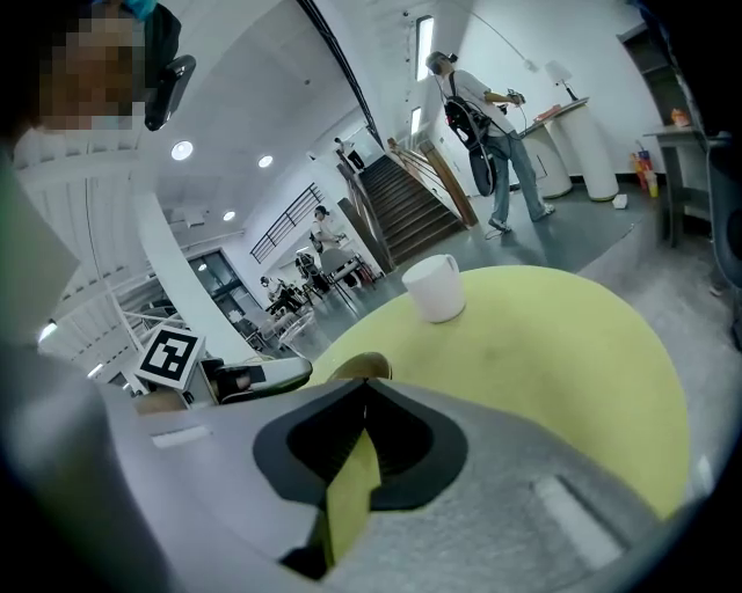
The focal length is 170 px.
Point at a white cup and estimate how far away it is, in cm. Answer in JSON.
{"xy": [435, 286], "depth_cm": 25.3}
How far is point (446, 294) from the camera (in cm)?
25.7
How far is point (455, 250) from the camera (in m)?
1.769
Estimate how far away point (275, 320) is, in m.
2.704
